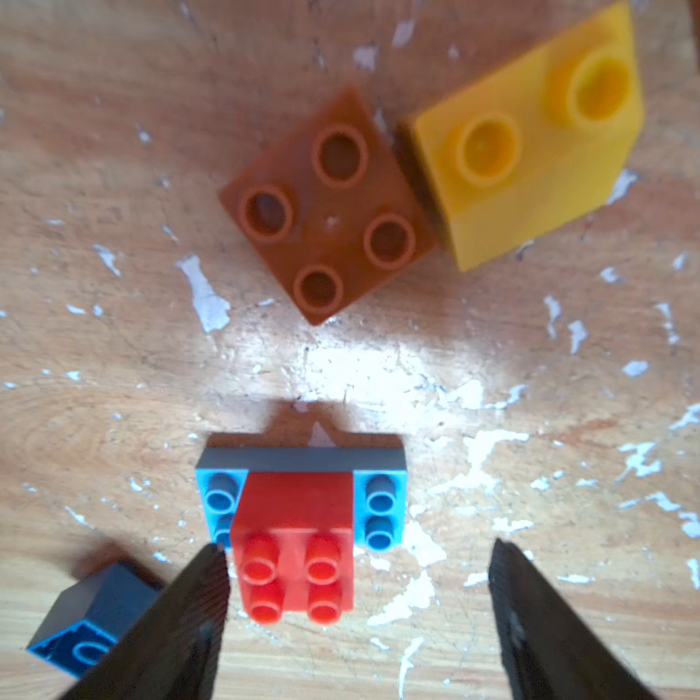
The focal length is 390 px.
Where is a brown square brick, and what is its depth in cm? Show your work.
Pixel: (327, 213)
Edges: (262, 259), (398, 161)
Size in the image = √((398 - 262)² + (259 - 161)²) = 168 px
Physical size ≈ 3.1 cm
Depth = focal length × physical size / size in the image = 390 × 3.1 / 168 = 7.2 cm
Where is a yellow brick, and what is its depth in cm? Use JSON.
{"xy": [533, 157], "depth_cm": 6.2}
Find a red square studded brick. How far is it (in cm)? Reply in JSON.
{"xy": [293, 546], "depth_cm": 10.4}
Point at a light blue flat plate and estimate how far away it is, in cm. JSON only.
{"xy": [378, 510], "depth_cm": 11.7}
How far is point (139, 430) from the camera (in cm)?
12.1
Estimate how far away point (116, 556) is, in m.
0.148
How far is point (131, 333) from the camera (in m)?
0.107
